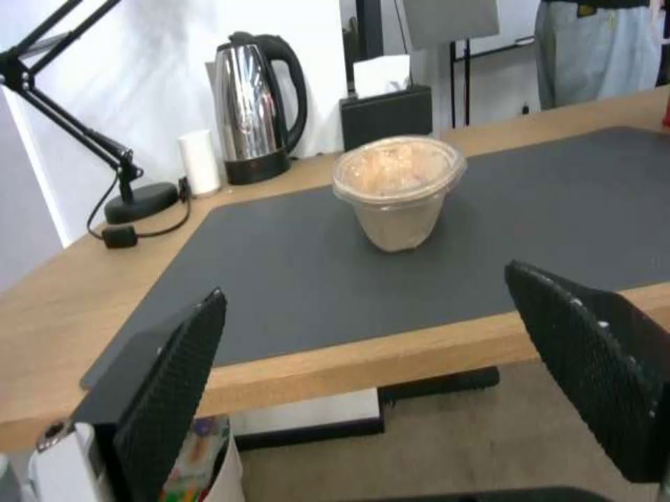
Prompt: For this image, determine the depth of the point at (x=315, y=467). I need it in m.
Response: I'd estimate 1.182m.

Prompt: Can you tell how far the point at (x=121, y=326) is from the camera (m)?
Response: 0.341m from the camera.

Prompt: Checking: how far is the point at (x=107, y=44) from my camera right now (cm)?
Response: About 80.2cm from the camera.

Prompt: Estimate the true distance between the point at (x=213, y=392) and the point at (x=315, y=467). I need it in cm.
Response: Just about 105.3cm.

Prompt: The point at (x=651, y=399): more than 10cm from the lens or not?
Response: no

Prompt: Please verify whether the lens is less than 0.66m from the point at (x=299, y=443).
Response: no

